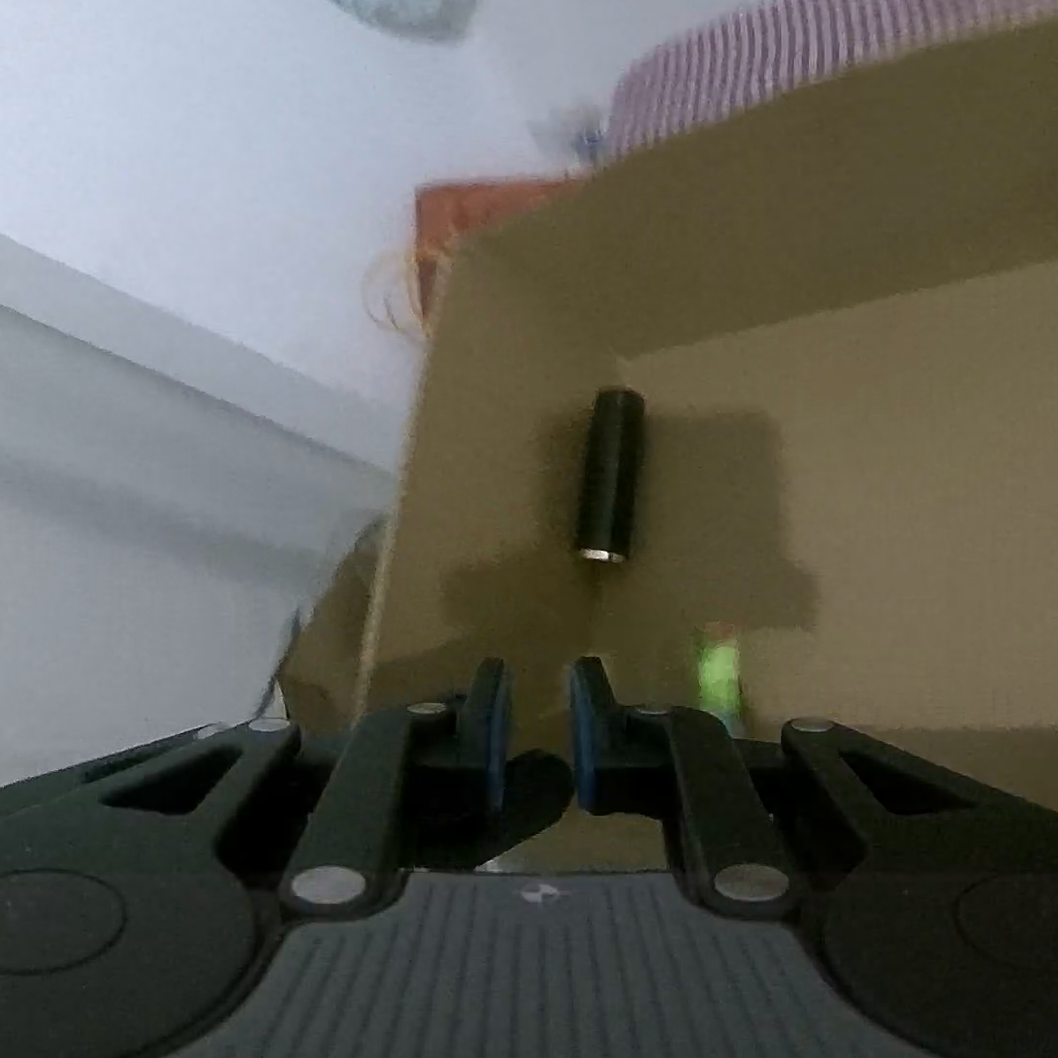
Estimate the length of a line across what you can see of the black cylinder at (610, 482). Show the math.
True size ≈ 7.8 cm
Edge pixels: (602, 563), (620, 388)
Size in the image = √((620 − 602)² + (563 − 388)²) = 176 px
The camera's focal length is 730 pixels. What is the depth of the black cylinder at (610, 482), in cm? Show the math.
Distance = focal length × true size / size in the image = 730 × 7.8 / 176 = 32.4 cm
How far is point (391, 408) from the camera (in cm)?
85.6
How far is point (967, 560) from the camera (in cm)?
20.9
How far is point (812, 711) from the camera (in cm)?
23.2
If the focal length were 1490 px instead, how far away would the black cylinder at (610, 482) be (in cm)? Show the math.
Distance = focal length × true size / size in the image = 1490 × 7.8 / 176 = 66.0 cm
